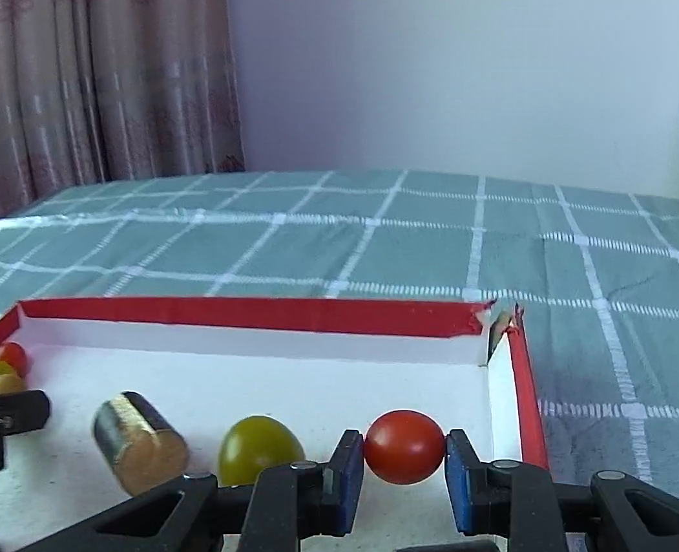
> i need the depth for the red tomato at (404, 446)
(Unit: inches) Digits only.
5.0
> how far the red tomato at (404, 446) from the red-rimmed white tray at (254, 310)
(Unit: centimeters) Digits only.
15.4
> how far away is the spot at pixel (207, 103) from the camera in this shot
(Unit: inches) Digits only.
51.8
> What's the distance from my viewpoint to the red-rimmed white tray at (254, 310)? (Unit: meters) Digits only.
0.264
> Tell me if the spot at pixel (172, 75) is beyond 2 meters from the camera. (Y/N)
N
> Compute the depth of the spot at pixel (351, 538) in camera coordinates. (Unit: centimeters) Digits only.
16.5
